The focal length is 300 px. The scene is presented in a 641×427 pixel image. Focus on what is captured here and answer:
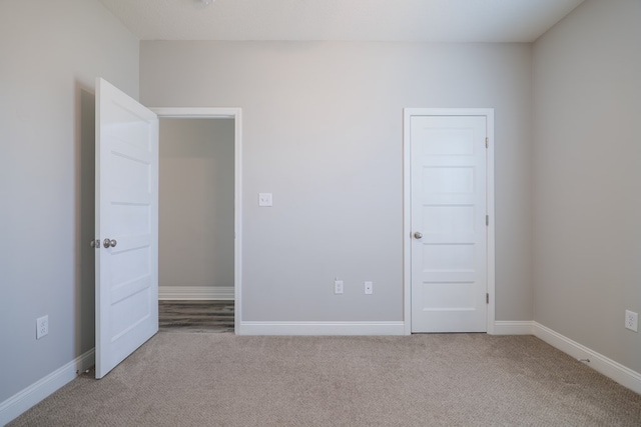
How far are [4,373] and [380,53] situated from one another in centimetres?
341

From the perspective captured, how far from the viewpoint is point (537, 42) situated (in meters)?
2.70

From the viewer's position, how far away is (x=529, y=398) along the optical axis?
1779 mm

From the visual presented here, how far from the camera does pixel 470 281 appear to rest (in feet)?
9.04

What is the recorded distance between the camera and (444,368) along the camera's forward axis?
212 centimetres

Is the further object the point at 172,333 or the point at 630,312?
the point at 172,333

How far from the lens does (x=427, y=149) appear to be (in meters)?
2.75

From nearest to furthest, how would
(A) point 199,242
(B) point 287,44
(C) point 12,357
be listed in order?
(C) point 12,357, (B) point 287,44, (A) point 199,242

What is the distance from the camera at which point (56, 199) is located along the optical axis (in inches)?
73.9

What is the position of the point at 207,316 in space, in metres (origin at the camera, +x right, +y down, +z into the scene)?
(-1.24, 1.14, 3.26)

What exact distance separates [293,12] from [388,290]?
8.13 feet

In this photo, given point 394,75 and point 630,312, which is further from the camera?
point 394,75

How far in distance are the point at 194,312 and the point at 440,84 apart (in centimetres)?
353

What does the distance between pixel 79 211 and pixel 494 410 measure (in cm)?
291

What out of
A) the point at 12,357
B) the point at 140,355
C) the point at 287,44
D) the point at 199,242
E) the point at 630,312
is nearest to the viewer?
the point at 12,357

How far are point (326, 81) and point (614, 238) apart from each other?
249cm

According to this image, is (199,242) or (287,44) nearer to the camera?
(287,44)

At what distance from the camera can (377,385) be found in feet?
6.23

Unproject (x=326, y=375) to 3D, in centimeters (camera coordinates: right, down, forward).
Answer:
(4, 111, 202)

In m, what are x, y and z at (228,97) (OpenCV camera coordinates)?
(-0.84, -1.07, 2.72)

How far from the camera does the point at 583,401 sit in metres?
1.75

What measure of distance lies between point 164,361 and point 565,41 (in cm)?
401

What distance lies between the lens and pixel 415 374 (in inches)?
80.0
